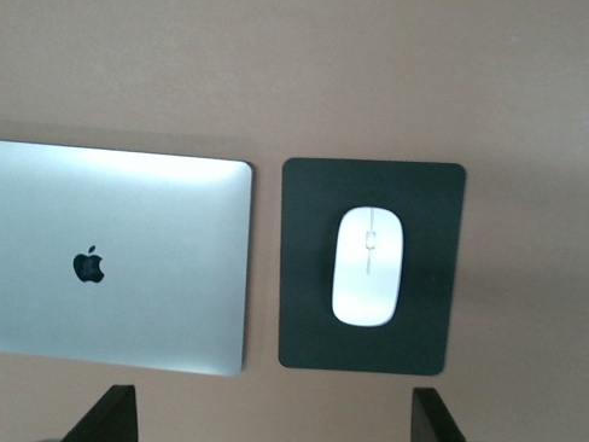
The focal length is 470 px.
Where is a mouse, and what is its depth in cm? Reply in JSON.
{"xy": [369, 236], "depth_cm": 41.8}
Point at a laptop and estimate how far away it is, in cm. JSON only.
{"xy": [86, 254], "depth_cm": 44.3}
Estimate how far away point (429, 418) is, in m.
0.130
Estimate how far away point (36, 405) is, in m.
0.493
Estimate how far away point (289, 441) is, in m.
0.490
